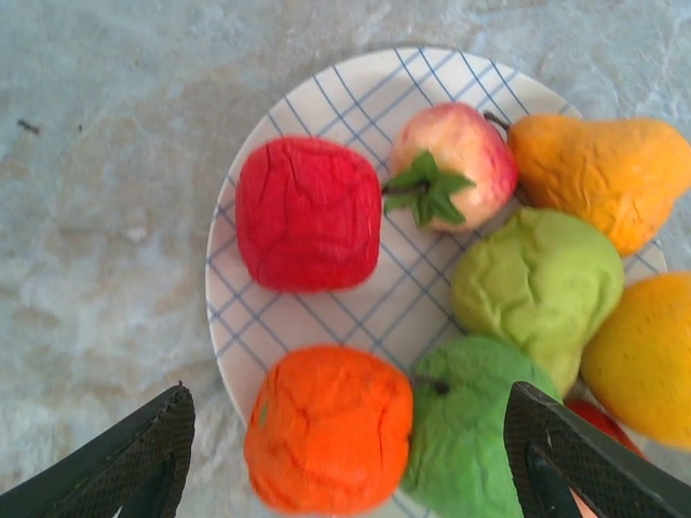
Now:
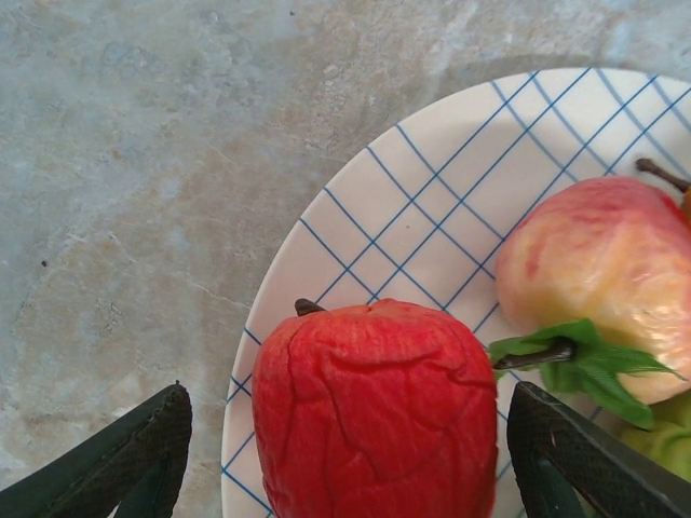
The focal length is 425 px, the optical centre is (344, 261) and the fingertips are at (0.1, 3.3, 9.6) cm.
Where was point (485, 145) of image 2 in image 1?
[390, 90]
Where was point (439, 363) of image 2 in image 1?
[349, 159]
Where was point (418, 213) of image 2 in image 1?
[345, 126]
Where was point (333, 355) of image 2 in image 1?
[292, 143]
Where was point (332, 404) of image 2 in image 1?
[290, 166]
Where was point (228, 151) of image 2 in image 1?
[218, 72]
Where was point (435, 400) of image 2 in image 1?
[345, 174]
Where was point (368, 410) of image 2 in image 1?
[310, 171]
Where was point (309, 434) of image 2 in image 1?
[277, 181]
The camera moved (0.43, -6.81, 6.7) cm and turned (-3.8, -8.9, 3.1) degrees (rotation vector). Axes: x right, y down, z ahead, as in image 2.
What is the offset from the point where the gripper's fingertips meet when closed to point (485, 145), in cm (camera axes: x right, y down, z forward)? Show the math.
Same point in image 1: (390, 90)
Lens distortion: small
Without the rotation = (390, 90) rotated by (3.8, 8.9, -3.1) degrees = (450, 47)
Disparity in y = 47 - 145 = -98 px
Pixels from centre = 47 - 261 = -214 px
Depth = (focal length * move down - pixels from centre * move ahead) / disparity = (425 * (-6.81) - (-214) * 6.7) / (-98) = (-2894.25 - (-1433.8)) / (-98) = -1460.45 / (-98) = 14.9 cm
Right of the camera = (x - centre x) * depth / focal length = (485 - 344) * 14.9 / 425 = 4.9 cm
Down from the camera = (y - centre y) * depth / focal length = (145 - 261) * 14.9 / 425 = -4.1 cm
Offset = (right, down, depth) - fingertips = (4.9, -4.1, 14.9) - (0.1, 3.3, 9.6) = (4.8, -7.4, 5.3) cm
Is that point where the fingertips would close? no
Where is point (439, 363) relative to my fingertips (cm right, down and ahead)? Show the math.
Same point in image 1: (349, 159)
Lens distortion: small
Without the rotation = (349, 159) rotated by (3.8, 8.9, -3.1) degrees = (410, 125)
Disparity in y = 125 - 363 = -238 px
Pixels from centre = 125 - 261 = -136 px
Depth = (focal length * move down - pixels from centre * move ahead) / disparity = (425 * (-6.81) - (-136) * 6.7) / (-238) = (-2894.25 - (-911.2)) / (-238) = -1983.05 / (-238) = 8.3 cm
Right of the camera = (x - centre x) * depth / focal length = (439 - 344) * 8.3 / 425 = 1.9 cm
Down from the camera = (y - centre y) * depth / focal length = (363 - 261) * 8.3 / 425 = 2.0 cm
Offset = (right, down, depth) - fingertips = (1.9, 2.0, 8.3) - (0.1, 3.3, 9.6) = (1.8, -1.3, -1.3) cm
Is that point where the fingertips would close? maybe
